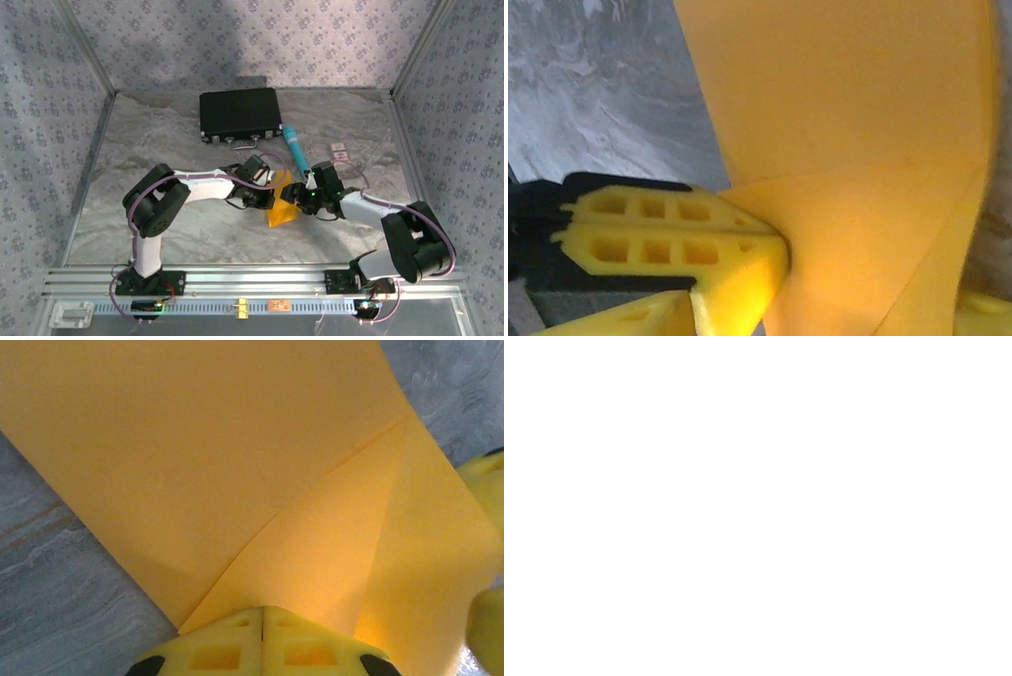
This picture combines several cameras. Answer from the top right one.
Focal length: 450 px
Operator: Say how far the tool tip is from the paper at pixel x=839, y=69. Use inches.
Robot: About 2.3 inches.
